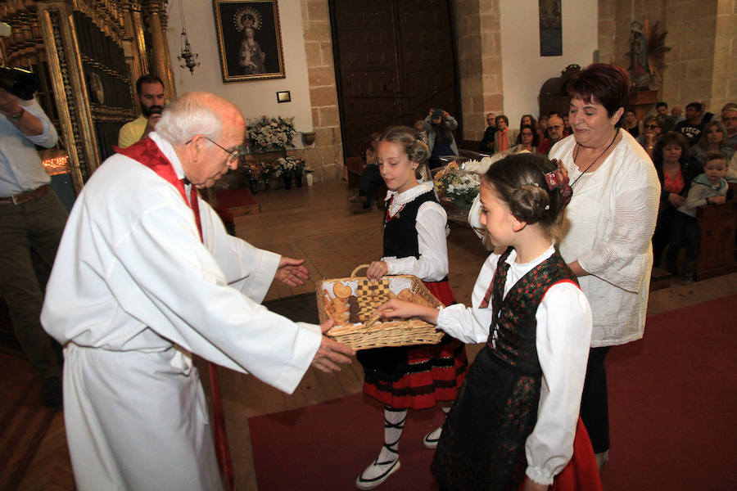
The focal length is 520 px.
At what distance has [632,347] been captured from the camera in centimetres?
343

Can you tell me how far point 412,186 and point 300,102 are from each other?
31.6 ft

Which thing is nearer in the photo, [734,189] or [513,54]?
[734,189]

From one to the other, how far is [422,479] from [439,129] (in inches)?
237

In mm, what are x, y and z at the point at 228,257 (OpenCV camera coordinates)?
(-596, 50, 2189)

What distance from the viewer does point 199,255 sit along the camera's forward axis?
1.52 meters

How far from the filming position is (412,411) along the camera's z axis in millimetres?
2906

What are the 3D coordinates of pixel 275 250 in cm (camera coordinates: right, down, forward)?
(-110, 5, 611)

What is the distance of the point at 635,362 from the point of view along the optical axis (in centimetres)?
324

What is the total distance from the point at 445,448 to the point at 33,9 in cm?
321

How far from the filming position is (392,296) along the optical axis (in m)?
2.31

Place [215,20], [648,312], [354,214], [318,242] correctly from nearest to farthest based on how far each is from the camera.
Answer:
[648,312]
[318,242]
[354,214]
[215,20]

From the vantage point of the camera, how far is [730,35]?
33.4 feet

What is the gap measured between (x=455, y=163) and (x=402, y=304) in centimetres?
349

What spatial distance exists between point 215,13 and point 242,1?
2.01 feet

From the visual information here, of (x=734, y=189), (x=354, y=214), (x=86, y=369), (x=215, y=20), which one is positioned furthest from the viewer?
(x=215, y=20)

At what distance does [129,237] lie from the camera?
4.85ft

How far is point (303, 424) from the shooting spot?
2852mm

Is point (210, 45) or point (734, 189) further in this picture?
point (210, 45)

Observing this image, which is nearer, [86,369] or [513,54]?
[86,369]

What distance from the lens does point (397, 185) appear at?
239cm

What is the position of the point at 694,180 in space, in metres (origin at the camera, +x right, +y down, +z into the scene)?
(3.04, -0.61, 4.80)

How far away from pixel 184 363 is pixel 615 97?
1.84 m
